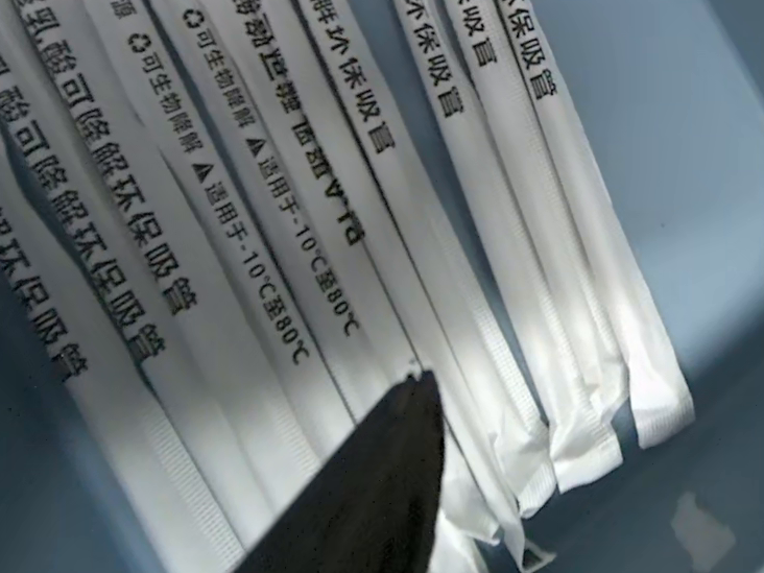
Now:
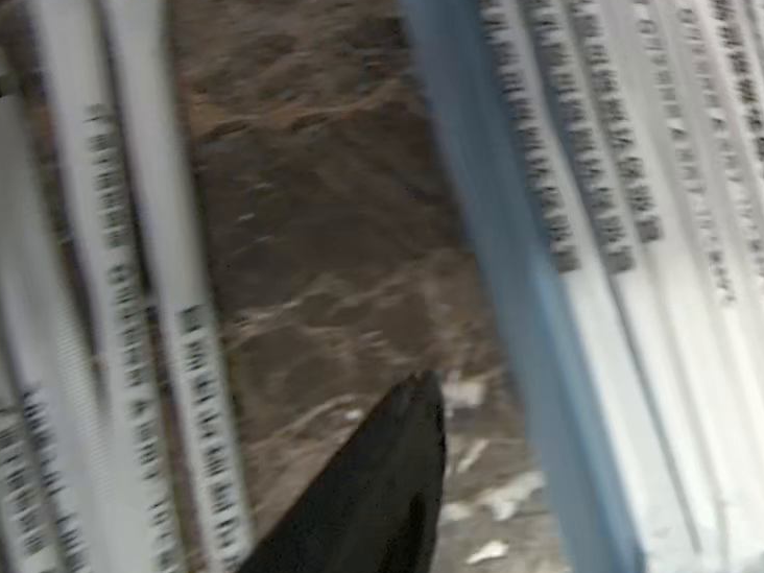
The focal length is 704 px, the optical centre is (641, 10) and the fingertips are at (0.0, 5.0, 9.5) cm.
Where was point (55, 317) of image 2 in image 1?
out of view
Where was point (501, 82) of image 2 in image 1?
out of view
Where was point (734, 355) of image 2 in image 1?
[315, 418]
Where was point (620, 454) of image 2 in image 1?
out of view
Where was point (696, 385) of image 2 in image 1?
[267, 469]
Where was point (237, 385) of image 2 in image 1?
out of view
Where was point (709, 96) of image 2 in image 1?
[240, 112]
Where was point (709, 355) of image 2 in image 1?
[282, 427]
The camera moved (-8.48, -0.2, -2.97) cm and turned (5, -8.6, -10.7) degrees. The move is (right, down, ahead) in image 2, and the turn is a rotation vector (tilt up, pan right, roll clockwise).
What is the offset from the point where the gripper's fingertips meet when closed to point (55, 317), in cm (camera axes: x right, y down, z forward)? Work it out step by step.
In image 1: out of view, so can't triangulate
Depth ≈ 16.9 cm
Right of the camera ≈ -14.1 cm
Down from the camera ≈ 7.0 cm
From the fingertips = (right, down, depth) − fingertips = (-14.1, 7.0, 16.9) − (0.0, 5.0, 9.5) = (-14.1, 2.0, 7.4) cm
Would the fingertips close on that exact spot? no
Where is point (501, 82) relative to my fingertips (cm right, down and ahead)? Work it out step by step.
In image 1: out of view, so can't triangulate
Depth ≈ 18.8 cm
Right of the camera = (x − centre x) × depth / focal length = (501 − 641) × 18.8 / 704 = -3.7 cm
Down from the camera = (y − centre y) × depth / focal length = (82 − 10) × 18.8 / 704 = 1.9 cm
From the fingertips = (right, down, depth) − fingertips = (-3.7, 1.9, 18.8) − (0.0, 5.0, 9.5) = (-3.7, -3.1, 9.3) cm
Would the fingertips close on that exact spot? no
